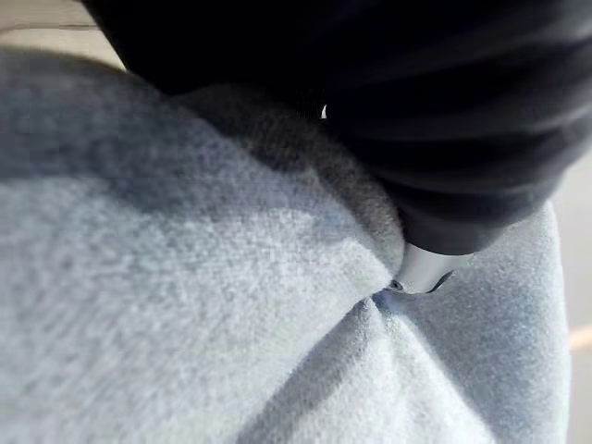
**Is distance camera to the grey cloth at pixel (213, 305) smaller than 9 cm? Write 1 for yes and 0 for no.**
1

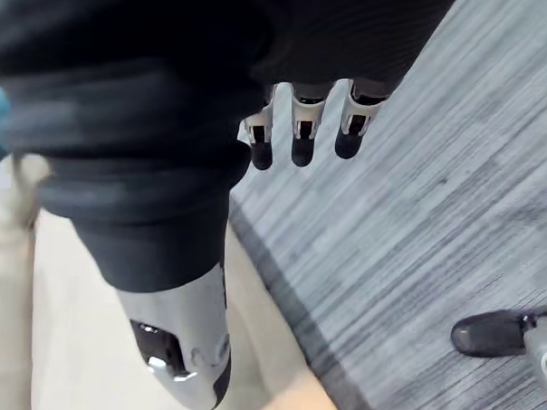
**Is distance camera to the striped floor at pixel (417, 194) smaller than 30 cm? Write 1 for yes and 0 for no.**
0

